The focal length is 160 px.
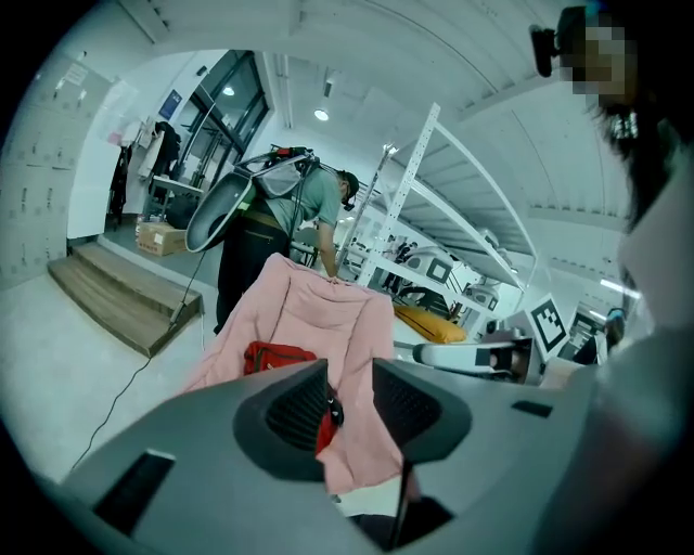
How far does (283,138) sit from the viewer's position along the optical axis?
4.375 meters

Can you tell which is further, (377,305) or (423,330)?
(423,330)

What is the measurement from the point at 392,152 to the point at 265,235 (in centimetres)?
114.2

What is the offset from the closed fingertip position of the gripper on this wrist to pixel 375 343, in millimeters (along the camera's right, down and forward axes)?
(110, 210, 535)

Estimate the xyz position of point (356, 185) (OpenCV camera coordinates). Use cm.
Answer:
(6.4, -65.9, 105.8)

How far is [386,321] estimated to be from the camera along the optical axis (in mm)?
706

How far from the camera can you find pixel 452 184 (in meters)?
1.091

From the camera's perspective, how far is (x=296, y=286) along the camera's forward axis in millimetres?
698

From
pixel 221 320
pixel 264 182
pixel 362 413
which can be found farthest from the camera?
pixel 221 320

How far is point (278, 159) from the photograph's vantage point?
719 mm

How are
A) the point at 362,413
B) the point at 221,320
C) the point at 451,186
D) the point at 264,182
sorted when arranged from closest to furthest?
the point at 362,413, the point at 264,182, the point at 221,320, the point at 451,186

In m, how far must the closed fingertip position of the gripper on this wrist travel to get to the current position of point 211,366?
0.479

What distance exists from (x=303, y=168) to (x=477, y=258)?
1.538m

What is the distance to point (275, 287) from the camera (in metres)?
0.645

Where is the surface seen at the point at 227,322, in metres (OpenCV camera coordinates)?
(-0.399, 0.144, 0.466)

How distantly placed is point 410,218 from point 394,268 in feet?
2.233

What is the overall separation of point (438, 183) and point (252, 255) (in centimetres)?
151.3

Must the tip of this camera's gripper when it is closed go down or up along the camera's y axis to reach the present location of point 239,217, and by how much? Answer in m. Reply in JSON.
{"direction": "up", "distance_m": 0.359}

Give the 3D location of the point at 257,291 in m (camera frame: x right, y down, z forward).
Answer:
(-0.342, 0.044, 0.580)

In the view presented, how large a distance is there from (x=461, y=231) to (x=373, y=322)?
2.764 feet

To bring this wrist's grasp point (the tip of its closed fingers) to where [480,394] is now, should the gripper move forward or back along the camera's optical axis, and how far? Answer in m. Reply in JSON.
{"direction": "back", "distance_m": 0.069}

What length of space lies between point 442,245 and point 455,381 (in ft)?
5.700

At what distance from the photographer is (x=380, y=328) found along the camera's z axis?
68.3 cm

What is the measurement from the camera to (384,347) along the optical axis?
627 mm

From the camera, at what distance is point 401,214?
1222 millimetres

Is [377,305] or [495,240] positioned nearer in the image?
[377,305]

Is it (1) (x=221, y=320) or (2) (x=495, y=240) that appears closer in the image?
(1) (x=221, y=320)
